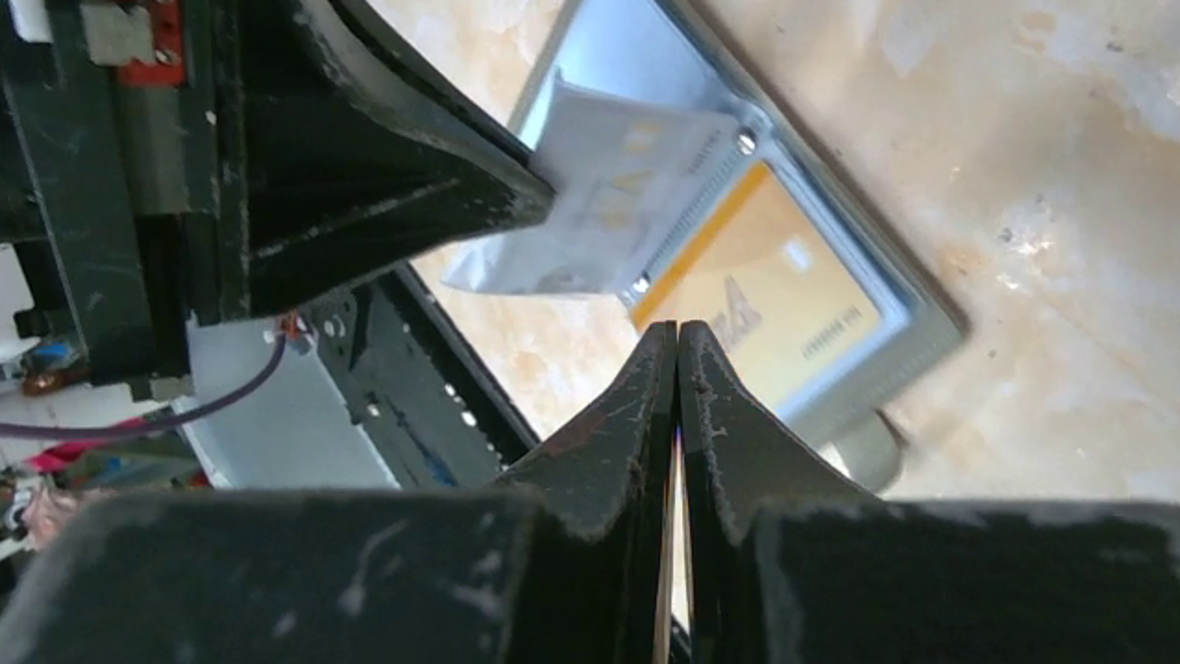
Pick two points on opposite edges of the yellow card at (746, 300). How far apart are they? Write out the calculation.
Real size ≈ 5.5 cm
Edge pixels: (693, 235), (810, 379)
Apparent size = √((810 − 693)² + (379 − 235)²) = 186 px
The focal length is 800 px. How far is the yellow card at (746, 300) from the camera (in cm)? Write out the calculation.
Distance = focal length × real size / apparent size = 800 × 5.5 / 186 = 23.7 cm
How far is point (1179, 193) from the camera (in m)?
0.16
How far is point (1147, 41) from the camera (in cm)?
15.5
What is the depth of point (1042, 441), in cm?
19.1
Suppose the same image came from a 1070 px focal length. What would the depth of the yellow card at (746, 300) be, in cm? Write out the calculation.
Distance = focal length × real size / apparent size = 1070 × 5.5 / 186 = 31.6 cm
